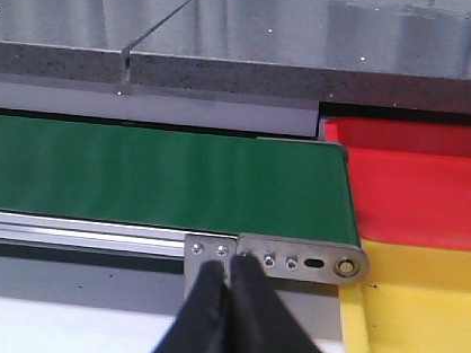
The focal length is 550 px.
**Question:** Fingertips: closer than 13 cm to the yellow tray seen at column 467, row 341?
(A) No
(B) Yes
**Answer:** (A) No

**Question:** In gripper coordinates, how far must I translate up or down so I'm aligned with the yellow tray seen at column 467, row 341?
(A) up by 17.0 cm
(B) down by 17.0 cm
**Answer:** (B) down by 17.0 cm

